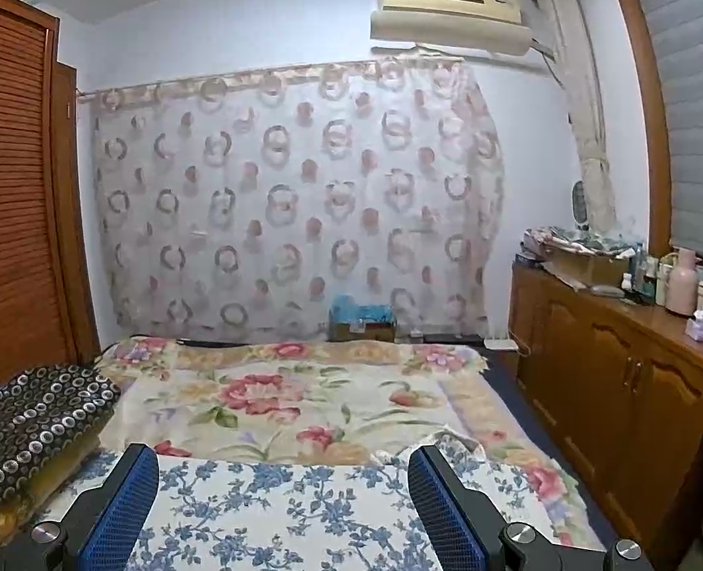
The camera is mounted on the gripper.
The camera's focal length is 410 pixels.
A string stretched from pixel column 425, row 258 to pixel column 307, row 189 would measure 71 cm.
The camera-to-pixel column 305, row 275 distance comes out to 218 cm.
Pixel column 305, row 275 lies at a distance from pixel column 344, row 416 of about 125 cm.
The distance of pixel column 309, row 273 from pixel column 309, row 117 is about 84 cm.
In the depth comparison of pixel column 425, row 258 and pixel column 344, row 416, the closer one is pixel column 344, row 416.
